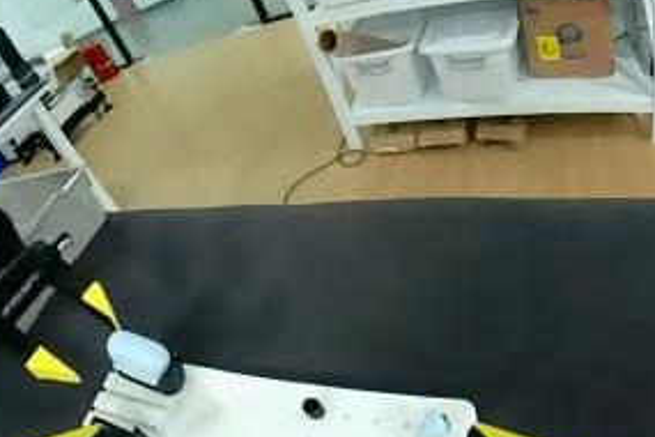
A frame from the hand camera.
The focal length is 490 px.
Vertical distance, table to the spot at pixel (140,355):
55 millimetres
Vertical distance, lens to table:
271 millimetres
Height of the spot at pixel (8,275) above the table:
119 millimetres
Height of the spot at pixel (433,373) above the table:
0 millimetres
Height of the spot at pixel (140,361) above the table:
53 millimetres
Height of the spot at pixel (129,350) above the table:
59 millimetres
